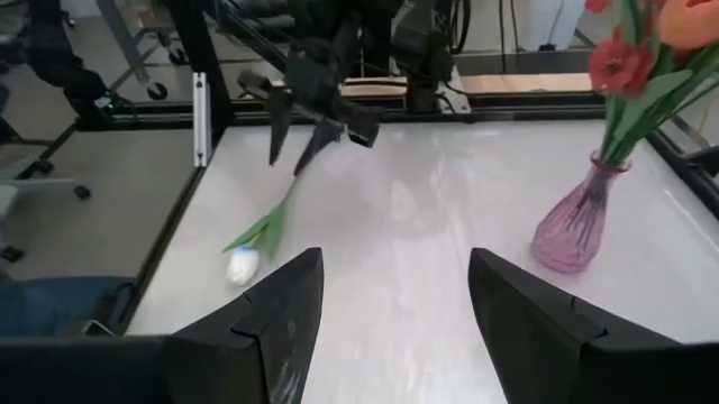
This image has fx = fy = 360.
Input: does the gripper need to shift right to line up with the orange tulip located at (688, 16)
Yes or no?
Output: yes
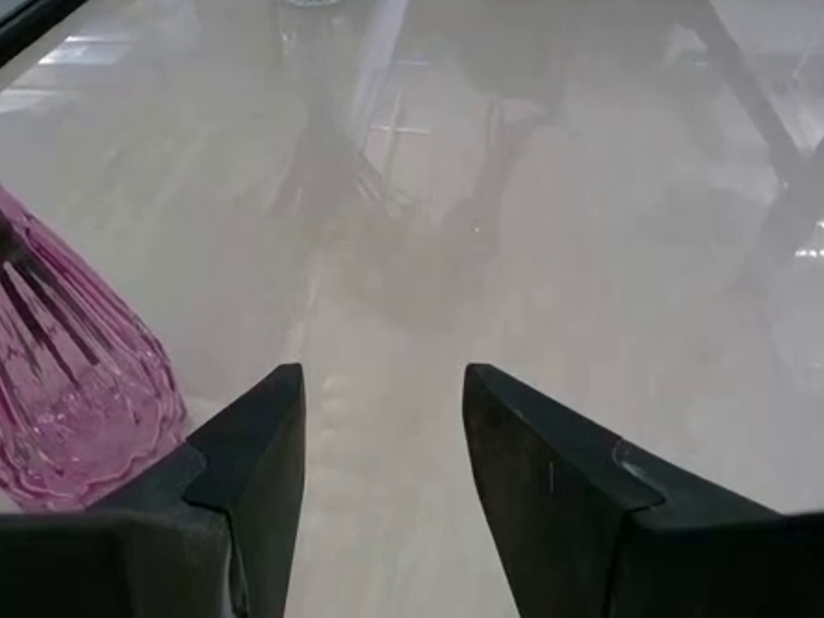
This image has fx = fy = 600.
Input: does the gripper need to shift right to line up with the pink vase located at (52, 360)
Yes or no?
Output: no
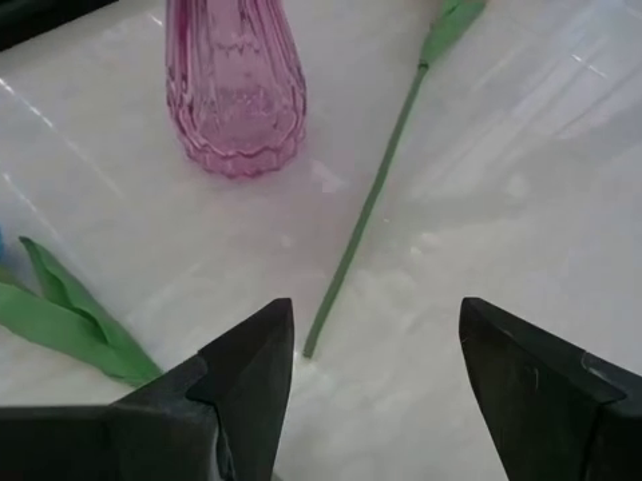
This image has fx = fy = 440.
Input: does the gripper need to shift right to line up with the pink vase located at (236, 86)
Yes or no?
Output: no
